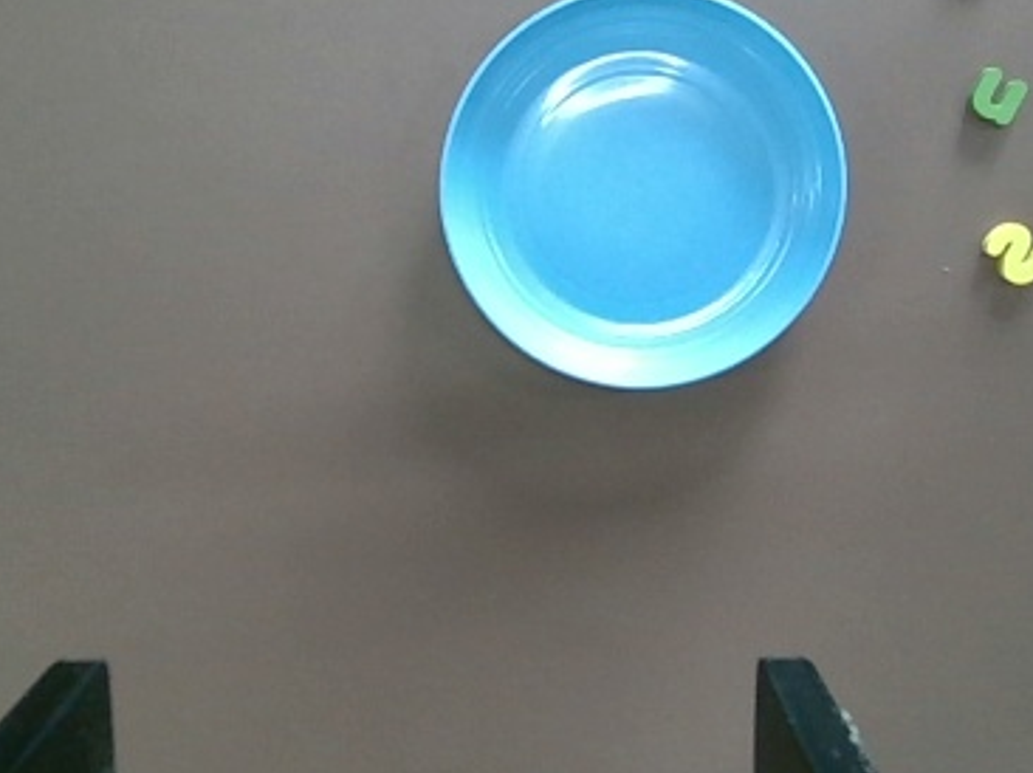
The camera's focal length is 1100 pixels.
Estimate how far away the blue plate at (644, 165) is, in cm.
53.1
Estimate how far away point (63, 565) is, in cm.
58.3
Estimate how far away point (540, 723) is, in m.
0.587
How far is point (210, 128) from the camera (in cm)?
55.7
